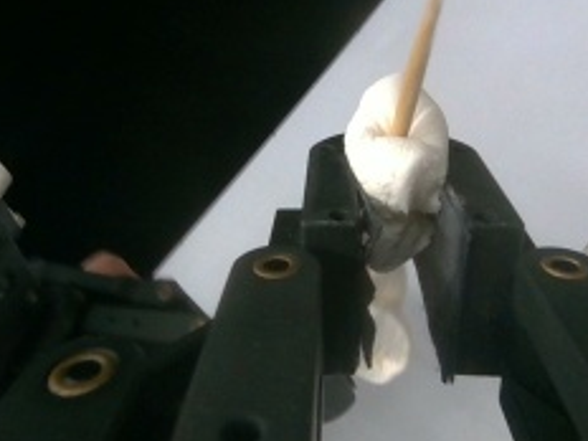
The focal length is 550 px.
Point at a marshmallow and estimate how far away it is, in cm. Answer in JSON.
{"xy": [396, 163], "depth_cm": 9.0}
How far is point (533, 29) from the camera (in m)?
0.354
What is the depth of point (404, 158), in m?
0.090
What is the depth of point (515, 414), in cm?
7.7
